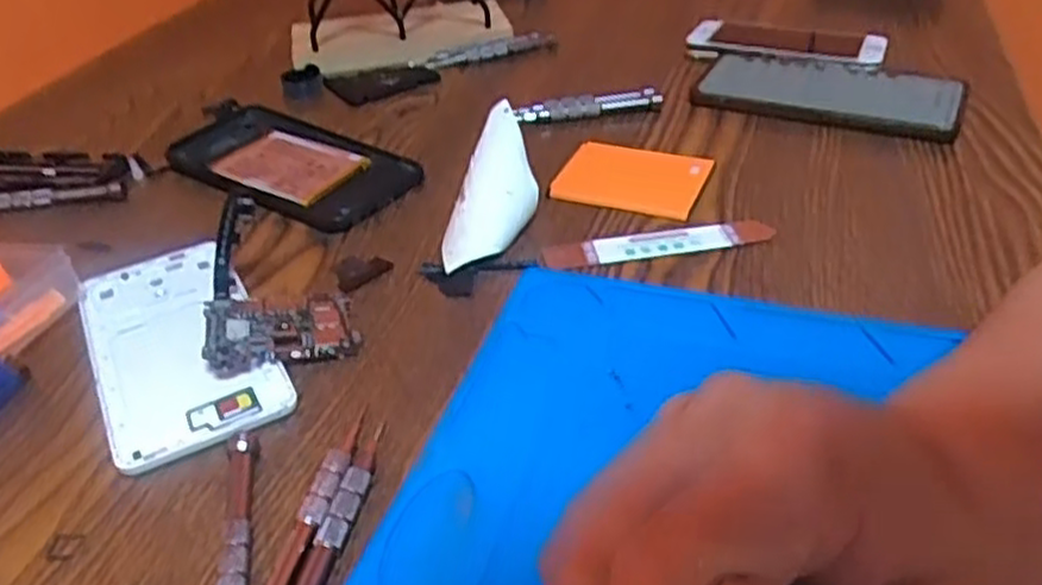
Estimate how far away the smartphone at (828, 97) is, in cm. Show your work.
Opposite edges: (703, 75), (962, 112)
Actual size parallel to the image plane ≈ 17.0 cm
Apparent size = √((962 - 703)² + (112 - 75)²) = 262 px
Focal length ≈ 840 px
Distance from the camera = focal length × actual size / apparent size = 840 × 17.0 / 262 = 54.5 cm
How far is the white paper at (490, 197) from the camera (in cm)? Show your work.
Opposite edges: (507, 99), (446, 274)
Actual size parallel to the image plane ≈ 9.6 cm
Apparent size = √((507 - 446)² + (274 - 99)²) = 185 px
Distance from the camera = focal length × actual size / apparent size = 840 × 9.6 / 185 = 43.6 cm
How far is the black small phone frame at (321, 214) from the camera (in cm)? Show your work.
Opposite edges: (166, 152), (424, 178)
Actual size parallel to the image plane ≈ 15.8 cm
Apparent size = √((424 - 166)² + (178 - 152)²) = 259 px
Distance from the camera = focal length × actual size / apparent size = 840 × 15.8 / 259 = 51.2 cm
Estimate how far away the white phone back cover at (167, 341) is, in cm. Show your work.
Opposite edges: (139, 261), (212, 445)
Actual size parallel to the image plane ≈ 9.0 cm
Apparent size = √((212 - 139)² + (445 - 261)²) = 198 px
Distance from the camera = focal length × actual size / apparent size = 840 × 9.0 / 198 = 38.2 cm
